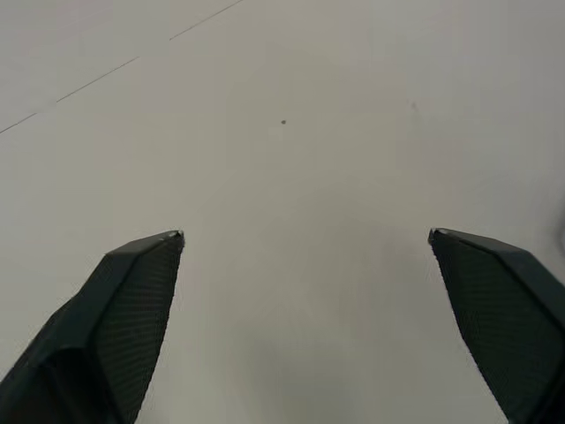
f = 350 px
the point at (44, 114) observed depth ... 24 cm
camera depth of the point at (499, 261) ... 7 cm
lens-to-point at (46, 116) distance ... 24 cm
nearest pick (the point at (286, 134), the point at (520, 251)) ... the point at (520, 251)
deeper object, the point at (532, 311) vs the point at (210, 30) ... the point at (210, 30)
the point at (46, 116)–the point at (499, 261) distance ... 28 cm
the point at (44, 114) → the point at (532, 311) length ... 29 cm
